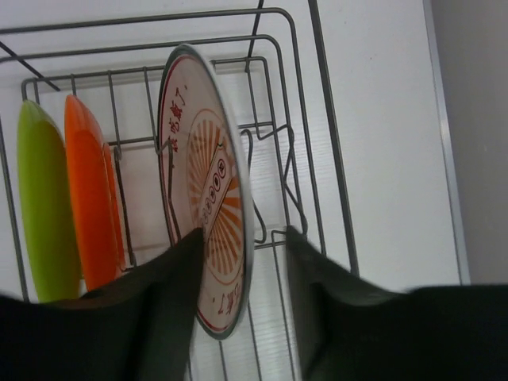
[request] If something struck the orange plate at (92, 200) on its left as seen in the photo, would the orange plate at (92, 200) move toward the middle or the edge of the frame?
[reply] The middle
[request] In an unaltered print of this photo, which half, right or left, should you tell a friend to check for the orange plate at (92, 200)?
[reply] Left
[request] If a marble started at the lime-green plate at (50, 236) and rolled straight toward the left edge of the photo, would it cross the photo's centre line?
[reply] No
